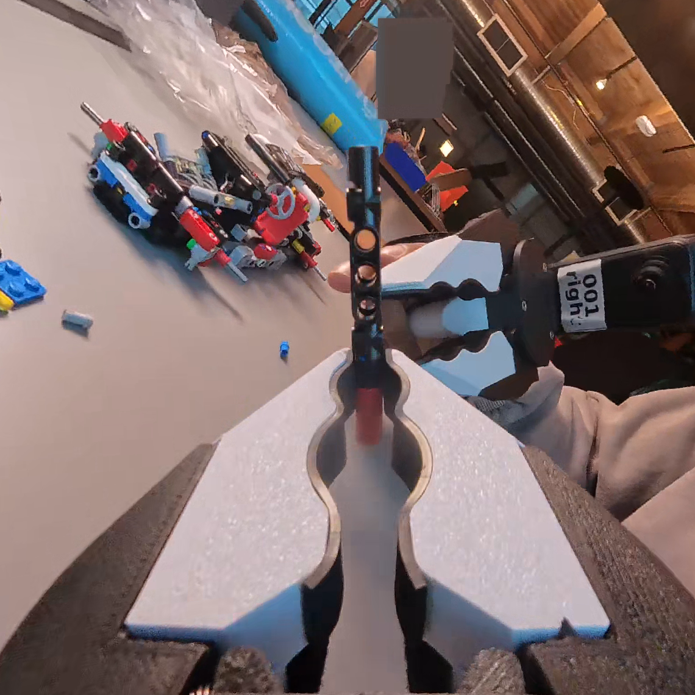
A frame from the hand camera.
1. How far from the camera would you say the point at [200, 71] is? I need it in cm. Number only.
47
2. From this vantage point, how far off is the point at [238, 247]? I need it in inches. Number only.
13
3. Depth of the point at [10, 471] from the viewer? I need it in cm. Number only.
14
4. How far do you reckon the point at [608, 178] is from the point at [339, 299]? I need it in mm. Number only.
3994
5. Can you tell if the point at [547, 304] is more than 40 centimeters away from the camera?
No
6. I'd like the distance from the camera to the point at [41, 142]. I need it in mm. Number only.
275
